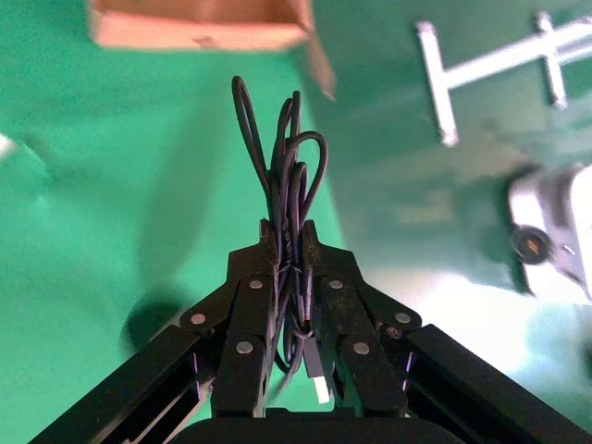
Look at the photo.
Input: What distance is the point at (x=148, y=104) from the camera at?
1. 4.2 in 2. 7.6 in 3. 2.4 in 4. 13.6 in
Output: 4
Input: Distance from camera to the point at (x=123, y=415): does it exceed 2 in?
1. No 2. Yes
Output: 2
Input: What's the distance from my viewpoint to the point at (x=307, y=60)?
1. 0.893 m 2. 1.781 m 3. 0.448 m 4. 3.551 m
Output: 3
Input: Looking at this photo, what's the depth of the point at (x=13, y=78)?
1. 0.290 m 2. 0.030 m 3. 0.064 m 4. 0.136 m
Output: 1
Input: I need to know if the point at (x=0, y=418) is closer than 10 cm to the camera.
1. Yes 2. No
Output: 2
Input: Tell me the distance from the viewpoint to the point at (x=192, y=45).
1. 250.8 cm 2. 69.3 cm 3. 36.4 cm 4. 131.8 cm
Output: 3
